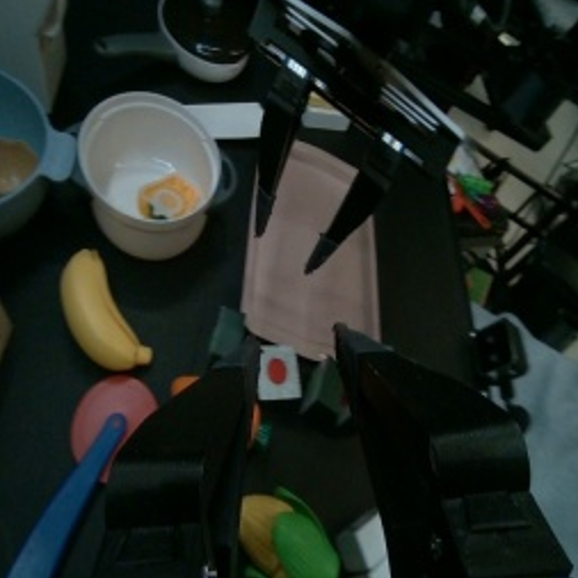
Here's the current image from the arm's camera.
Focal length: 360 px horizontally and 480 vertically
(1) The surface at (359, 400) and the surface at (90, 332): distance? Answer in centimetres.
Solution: roughly 21.7 centimeters
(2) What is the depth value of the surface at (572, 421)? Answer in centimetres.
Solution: roughly 49.7 centimeters
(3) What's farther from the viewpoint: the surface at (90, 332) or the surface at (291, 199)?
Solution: the surface at (291, 199)
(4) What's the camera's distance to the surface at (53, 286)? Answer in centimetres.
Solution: roughly 28.1 centimeters
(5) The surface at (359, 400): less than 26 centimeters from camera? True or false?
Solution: true
